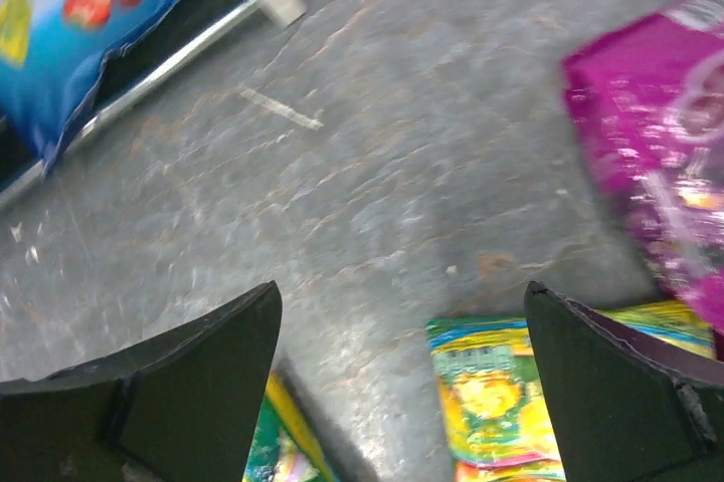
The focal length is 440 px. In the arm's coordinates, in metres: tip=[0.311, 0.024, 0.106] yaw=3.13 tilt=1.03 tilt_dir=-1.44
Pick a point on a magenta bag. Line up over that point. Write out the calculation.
Magenta bag: at (700, 95)
Where the gripper would land: (443, 293)
Error right in the picture ≈ 0.110 m
Error up in the picture ≈ 0.075 m
Picture right, in the arm's axes = (cos(yaw), sin(yaw)) = (cos(3.13), sin(3.13)) = (-1.000, 0.012)
Picture up, in the arm's axes = (-sin(yaw), cos(yaw)) = (-0.012, -1.000)
Move = error right * picture right + error up * picture up = 0.110 * (-1.000, 0.012) + 0.075 * (-0.012, -1.000) = (-0.111, -0.074) m
Target = tip + move = (0.311, 0.024) + (-0.111, -0.074) = (0.200, -0.050) m
Length of the move = sqrt((-0.111)^2 + (-0.074)^2) = 0.133 m
Already lined up (within 0.02 m)? 0.133 >= 0.02, so no
